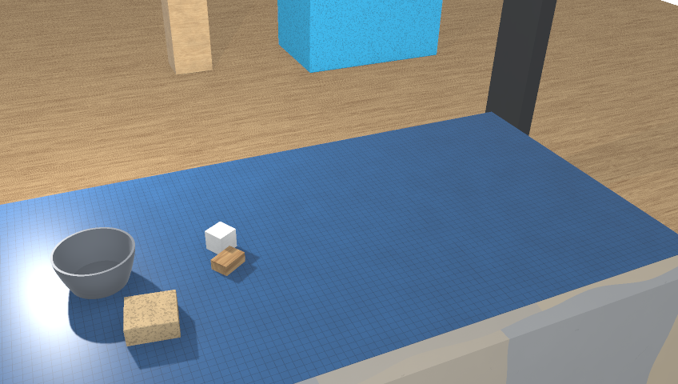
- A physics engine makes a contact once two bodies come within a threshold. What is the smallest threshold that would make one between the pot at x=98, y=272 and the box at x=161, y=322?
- 0.042 m
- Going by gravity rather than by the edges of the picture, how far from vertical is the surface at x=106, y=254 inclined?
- 20 degrees
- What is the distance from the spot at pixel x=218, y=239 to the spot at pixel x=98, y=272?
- 0.207 m
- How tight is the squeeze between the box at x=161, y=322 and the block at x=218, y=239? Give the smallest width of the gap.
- 0.138 m
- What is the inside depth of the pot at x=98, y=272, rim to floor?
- 0.057 m
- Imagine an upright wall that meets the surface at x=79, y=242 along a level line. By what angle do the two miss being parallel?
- 13 degrees
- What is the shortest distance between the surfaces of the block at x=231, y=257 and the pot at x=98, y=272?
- 0.125 m
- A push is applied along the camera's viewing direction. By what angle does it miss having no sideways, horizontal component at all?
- 58 degrees
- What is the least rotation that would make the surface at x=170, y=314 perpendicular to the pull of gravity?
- 0 degrees
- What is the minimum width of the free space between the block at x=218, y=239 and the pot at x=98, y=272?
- 0.125 m
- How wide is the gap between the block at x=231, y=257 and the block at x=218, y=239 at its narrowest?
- 0.008 m
